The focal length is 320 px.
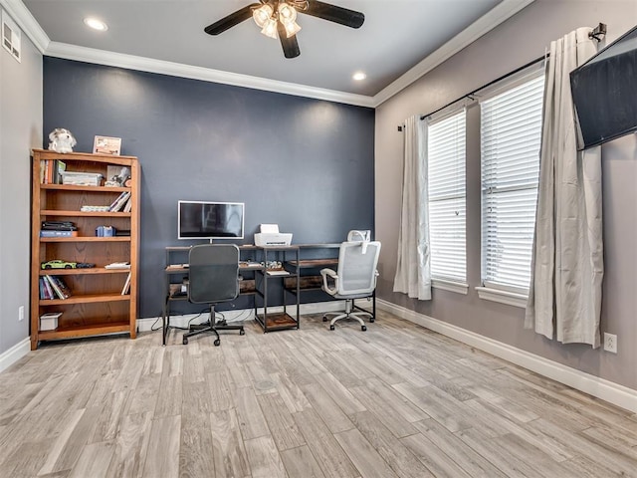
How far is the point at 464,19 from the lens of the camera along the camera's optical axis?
2809mm

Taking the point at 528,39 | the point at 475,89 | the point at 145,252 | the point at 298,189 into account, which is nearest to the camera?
the point at 528,39

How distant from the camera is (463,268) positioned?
10.5 feet

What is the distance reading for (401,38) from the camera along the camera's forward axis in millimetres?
3100

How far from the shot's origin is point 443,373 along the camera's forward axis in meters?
2.43

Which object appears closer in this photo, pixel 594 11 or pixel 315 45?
pixel 594 11

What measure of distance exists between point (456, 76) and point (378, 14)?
102cm

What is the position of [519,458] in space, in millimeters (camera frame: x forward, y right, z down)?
(1511, 960, 1050)

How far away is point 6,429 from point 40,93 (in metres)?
3.12

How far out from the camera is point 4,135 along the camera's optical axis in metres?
2.56

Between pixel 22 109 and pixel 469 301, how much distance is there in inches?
177

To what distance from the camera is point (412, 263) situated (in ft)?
11.9

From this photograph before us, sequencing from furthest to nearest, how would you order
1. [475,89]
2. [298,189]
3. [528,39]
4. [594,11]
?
[298,189] > [475,89] > [528,39] > [594,11]

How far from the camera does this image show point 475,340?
2.97 m

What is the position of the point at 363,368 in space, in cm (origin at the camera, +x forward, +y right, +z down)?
(254, 36, 104)

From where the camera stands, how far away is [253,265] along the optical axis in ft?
11.9

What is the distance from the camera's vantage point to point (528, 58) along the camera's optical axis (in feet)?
8.21

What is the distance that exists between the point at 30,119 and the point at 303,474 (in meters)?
3.79

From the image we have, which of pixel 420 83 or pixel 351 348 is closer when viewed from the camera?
pixel 351 348

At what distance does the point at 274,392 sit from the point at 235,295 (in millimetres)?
1309

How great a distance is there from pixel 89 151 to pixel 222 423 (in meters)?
3.17

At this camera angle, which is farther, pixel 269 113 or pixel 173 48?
pixel 269 113

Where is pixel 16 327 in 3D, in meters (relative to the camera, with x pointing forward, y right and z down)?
(2.72, -2.60, 0.76)
